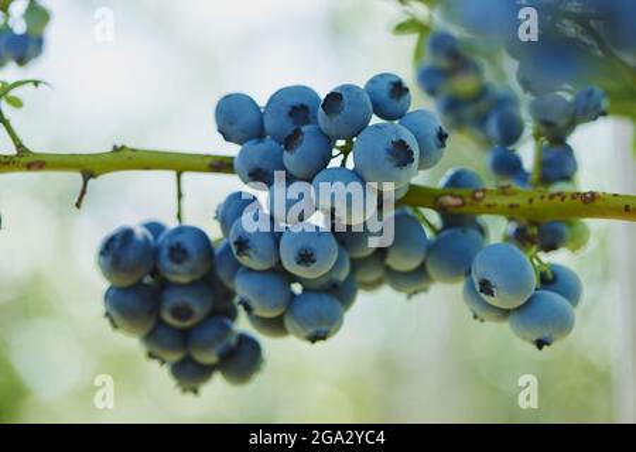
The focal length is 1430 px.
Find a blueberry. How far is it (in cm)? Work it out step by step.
Location: (503, 276)
Opposite edges: (484, 249), (522, 304)
Span in pixels = √((522 - 484)² + (304 - 249)²) = 67 px
True span ≈ 1.6 cm
Distance from the camera = focal length × true span / span in pixels = 1430 × 1.6 / 67 = 34.1 cm
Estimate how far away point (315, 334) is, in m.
0.35
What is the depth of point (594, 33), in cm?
37.8
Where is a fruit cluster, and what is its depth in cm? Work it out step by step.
Location: (175, 302)
Opposite edges: (118, 229), (239, 383)
Span in pixels = √((239 - 118)² + (383 - 229)²) = 196 px
True span ≈ 5.1 cm
Distance from the camera = focal length × true span / span in pixels = 1430 × 5.1 / 196 = 37.2 cm
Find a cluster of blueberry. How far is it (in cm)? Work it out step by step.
Location: (305, 153)
Opposite edges: (274, 334), (379, 74)
Span in pixels = √((379 - 274)² + (334 - 74)²) = 280 px
True span ≈ 6.5 cm
Distance from the camera = focal length × true span / span in pixels = 1430 × 6.5 / 280 = 33.2 cm
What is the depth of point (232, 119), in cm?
34.1
